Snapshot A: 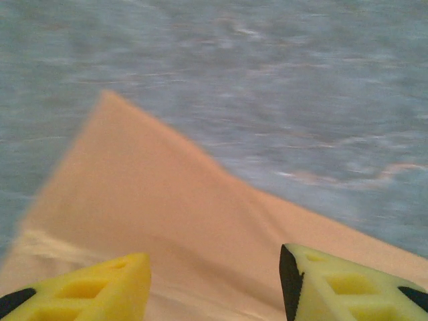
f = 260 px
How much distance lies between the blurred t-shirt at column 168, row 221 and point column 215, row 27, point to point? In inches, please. 6.3
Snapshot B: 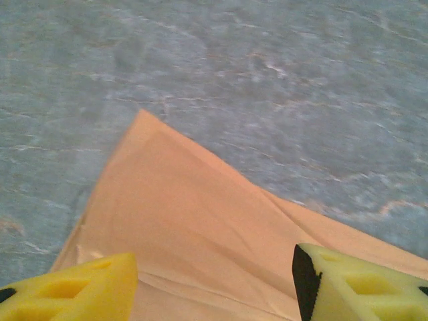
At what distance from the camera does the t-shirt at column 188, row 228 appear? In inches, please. 8.1
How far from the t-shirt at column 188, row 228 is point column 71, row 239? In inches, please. 3.3
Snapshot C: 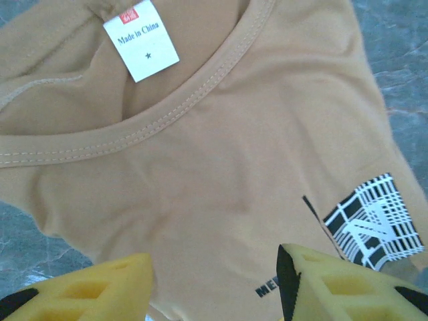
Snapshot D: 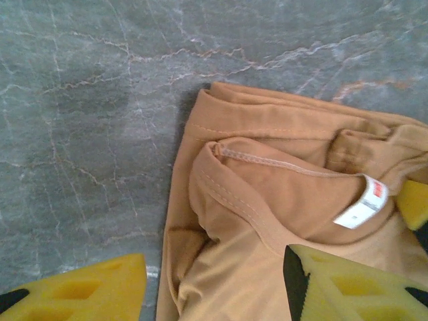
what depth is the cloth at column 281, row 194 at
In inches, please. 5.4
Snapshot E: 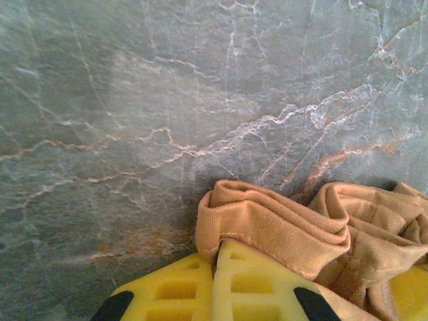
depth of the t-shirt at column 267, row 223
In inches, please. 3.3
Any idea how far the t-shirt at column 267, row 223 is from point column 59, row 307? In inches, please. 2.6
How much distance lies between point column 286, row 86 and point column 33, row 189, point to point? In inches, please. 3.3
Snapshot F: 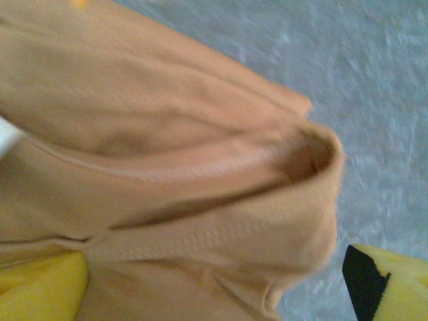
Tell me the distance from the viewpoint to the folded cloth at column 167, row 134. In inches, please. 4.5
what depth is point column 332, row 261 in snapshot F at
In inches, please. 6.1
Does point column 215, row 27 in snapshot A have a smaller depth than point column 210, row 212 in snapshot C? No.
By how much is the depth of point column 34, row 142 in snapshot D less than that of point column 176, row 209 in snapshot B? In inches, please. 4.0
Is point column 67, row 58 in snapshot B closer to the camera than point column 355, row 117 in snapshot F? No.
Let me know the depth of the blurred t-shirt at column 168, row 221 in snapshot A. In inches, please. 7.7
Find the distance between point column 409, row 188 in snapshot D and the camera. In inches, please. 7.1
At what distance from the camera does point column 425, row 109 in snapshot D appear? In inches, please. 7.9
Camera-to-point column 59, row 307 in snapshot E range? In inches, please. 2.9
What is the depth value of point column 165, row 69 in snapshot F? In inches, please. 4.4
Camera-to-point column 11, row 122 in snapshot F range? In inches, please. 3.8
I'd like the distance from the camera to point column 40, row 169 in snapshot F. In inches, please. 3.8
